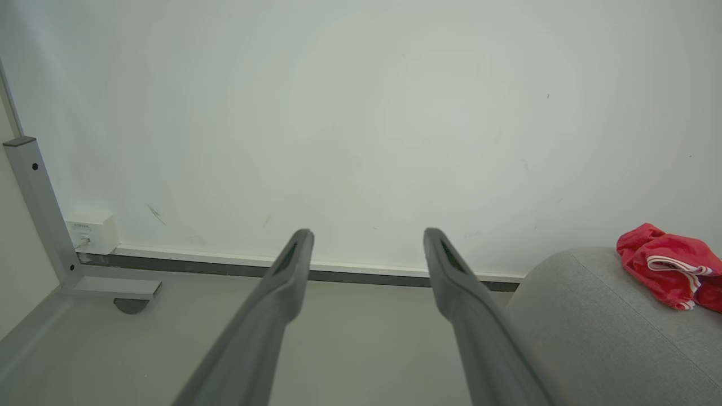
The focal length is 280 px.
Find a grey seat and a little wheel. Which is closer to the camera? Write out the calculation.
Grey seat: at (628, 351), depth ≈ 39.9 cm
Little wheel: at (131, 306), depth ≈ 58.4 cm
Comparison: 39.9 < 58.4
Closer to the camera: grey seat
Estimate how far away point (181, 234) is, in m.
0.682
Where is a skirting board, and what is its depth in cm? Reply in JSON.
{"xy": [126, 250], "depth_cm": 66.8}
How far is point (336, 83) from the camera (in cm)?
55.5
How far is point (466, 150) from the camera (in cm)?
65.7
